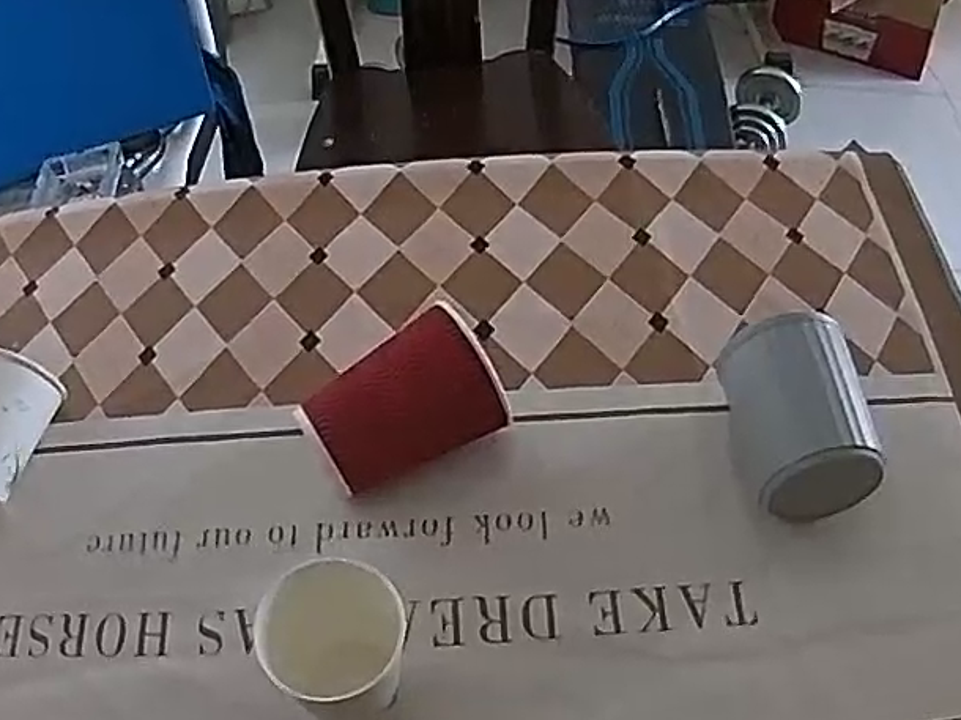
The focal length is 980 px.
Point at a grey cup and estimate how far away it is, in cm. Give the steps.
Pixel: (797, 440)
Edge pixels: (764, 316), (828, 516)
Size in the image = √((828 - 764)² + (516 - 316)²) = 210 px
True size ≈ 12.4 cm
Distance from the camera = focal length · true size / size in the image = 980 · 12.4 / 210 = 57.9 cm
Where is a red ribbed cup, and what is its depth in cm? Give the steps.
Pixel: (405, 418)
Edge pixels: (322, 448), (486, 352)
Size in the image = √((486 - 322)² + (448 - 352)²) = 190 px
True size ≈ 10.7 cm
Distance from the camera = focal length · true size / size in the image = 980 · 10.7 / 190 = 55.2 cm
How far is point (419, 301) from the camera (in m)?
0.669
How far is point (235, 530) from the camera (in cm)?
57.4
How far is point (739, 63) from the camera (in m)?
1.947
